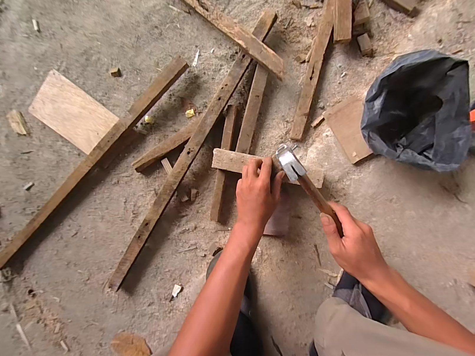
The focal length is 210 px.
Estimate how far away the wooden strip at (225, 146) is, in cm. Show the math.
Opposite edges: (233, 105), (212, 221)
Actual size: about 28.9 cm
Size in pixels = sqrt((233 - 212)^2 + (221 - 105)^2) = 118 px
Distance = focal length * actual size / size in pixels = 210 * 28.9 / 118 = 51.4 cm
